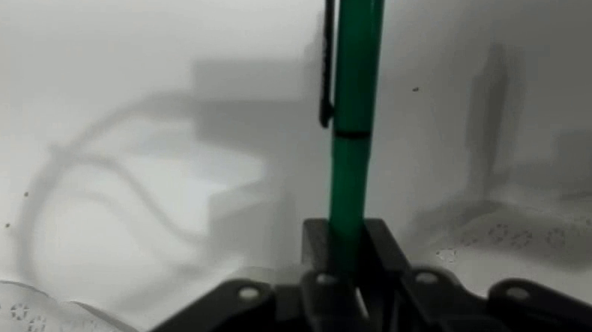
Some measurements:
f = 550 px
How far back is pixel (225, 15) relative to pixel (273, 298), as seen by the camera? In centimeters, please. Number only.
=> 16.9
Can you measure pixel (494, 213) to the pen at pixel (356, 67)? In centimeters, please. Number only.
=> 22.3
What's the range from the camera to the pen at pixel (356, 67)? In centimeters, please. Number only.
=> 14.4
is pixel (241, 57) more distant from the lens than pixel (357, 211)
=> yes
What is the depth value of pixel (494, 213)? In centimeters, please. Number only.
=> 33.5
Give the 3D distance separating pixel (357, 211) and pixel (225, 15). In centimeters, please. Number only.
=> 16.9
